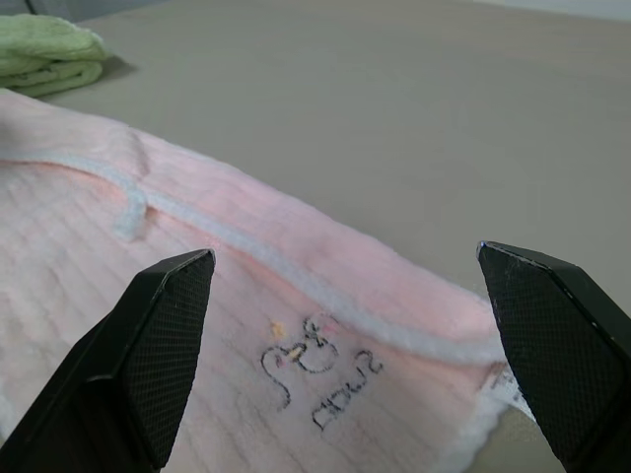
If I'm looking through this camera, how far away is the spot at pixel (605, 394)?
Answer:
Its depth is about 61 millimeters.
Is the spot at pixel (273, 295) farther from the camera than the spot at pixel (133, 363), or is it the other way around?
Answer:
The spot at pixel (273, 295) is more distant.
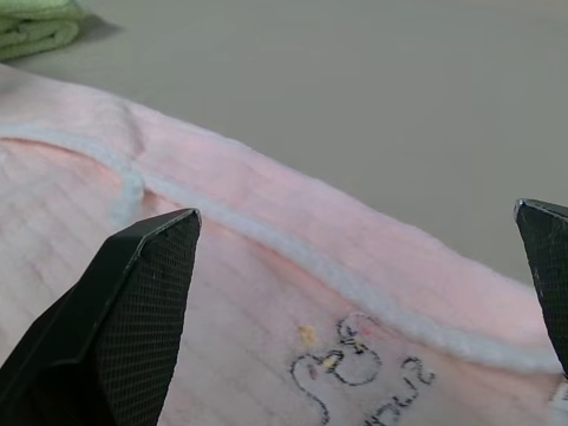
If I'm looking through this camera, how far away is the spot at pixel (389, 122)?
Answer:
Its depth is about 299 millimeters.
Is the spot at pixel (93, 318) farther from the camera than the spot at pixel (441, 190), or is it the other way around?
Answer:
The spot at pixel (441, 190) is more distant.
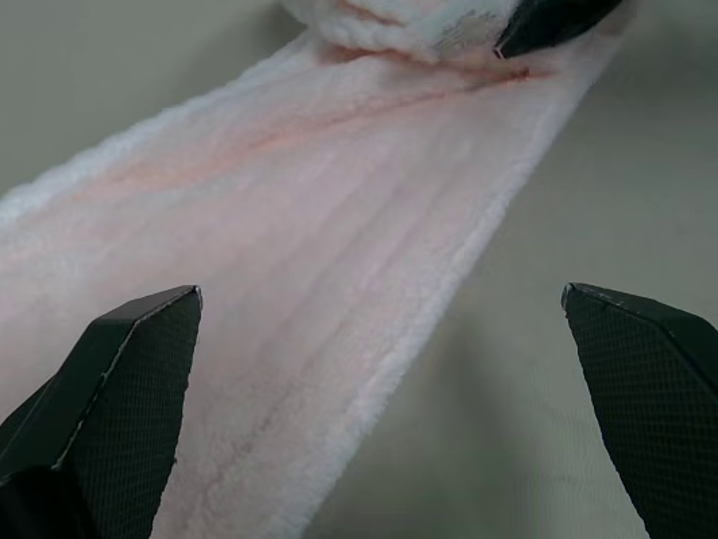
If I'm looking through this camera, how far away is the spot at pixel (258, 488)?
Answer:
Its depth is about 106 millimeters.
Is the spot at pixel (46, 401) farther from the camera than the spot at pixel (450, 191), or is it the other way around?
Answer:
The spot at pixel (450, 191) is more distant.
